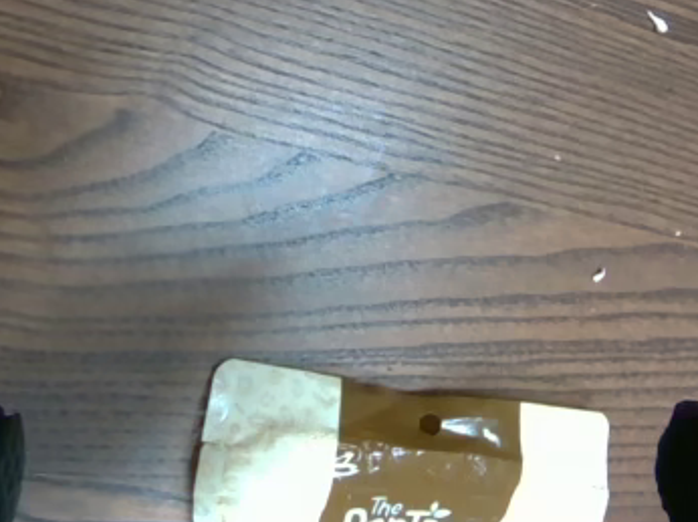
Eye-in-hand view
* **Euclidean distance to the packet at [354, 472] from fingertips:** 13cm
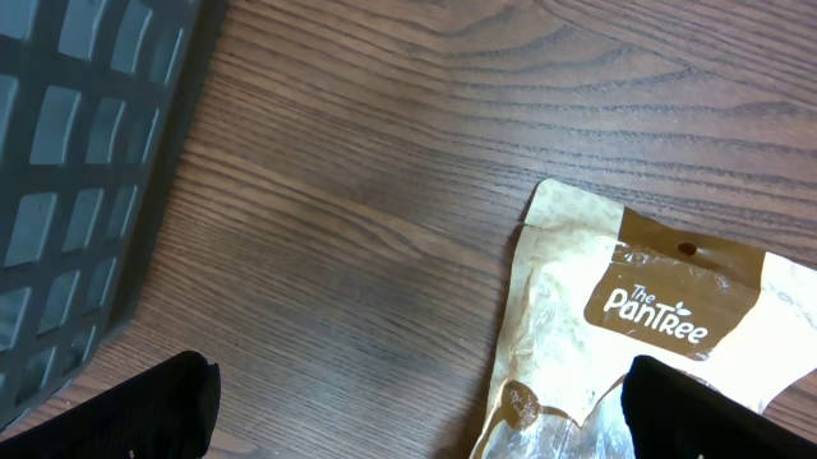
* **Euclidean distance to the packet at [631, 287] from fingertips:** 15cm
